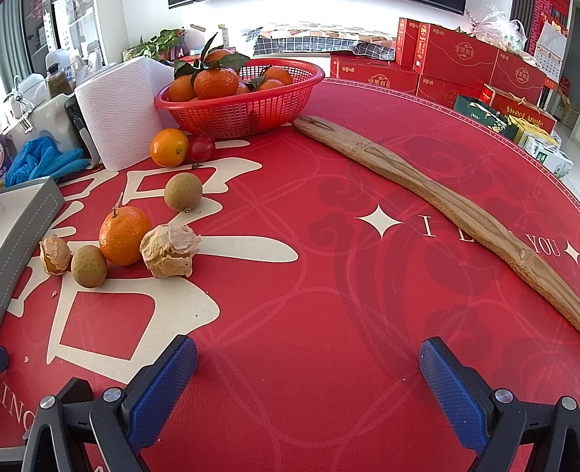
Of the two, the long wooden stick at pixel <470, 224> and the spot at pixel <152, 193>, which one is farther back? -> spot at pixel <152, 193>
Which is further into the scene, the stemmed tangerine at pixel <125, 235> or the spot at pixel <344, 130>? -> spot at pixel <344, 130>
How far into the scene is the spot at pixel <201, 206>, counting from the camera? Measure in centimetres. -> 17.3
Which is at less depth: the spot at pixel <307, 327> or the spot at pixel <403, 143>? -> spot at pixel <307, 327>
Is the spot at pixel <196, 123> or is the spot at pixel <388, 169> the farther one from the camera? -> spot at pixel <196, 123>
